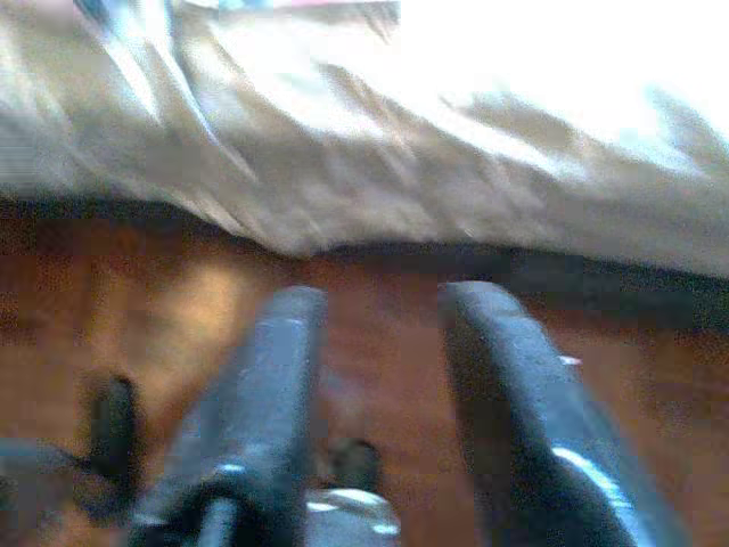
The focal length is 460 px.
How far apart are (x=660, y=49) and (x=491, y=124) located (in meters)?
0.125

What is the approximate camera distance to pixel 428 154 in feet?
1.223

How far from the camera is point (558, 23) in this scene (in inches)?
12.35

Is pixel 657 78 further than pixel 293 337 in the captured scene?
Yes

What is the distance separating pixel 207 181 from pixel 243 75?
13.0 cm

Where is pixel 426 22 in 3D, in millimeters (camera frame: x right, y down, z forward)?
(47, -173, 313)

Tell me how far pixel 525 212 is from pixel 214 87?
28.5 cm

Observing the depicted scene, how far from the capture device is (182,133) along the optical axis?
36.6 centimetres

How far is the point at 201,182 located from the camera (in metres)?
0.429

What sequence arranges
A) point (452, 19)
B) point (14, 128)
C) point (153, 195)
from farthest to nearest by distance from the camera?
point (153, 195)
point (14, 128)
point (452, 19)

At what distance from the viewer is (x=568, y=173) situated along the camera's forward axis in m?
0.370

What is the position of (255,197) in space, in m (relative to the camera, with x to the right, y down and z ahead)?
(-0.103, -0.071, 0.448)

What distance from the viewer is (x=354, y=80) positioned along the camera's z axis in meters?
0.326

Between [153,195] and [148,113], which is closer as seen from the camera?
[148,113]

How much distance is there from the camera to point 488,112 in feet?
1.105

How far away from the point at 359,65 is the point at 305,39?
0.136 ft

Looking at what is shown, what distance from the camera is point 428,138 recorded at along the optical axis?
35.8cm

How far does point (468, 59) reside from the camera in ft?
1.044

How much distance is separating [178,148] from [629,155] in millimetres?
368

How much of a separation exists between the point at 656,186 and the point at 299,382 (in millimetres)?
408

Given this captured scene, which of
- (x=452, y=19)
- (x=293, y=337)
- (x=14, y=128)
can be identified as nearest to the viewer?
(x=293, y=337)

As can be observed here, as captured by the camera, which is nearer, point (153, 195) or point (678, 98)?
point (678, 98)

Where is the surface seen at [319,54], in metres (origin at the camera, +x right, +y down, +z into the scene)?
(-0.029, -0.153, 0.319)
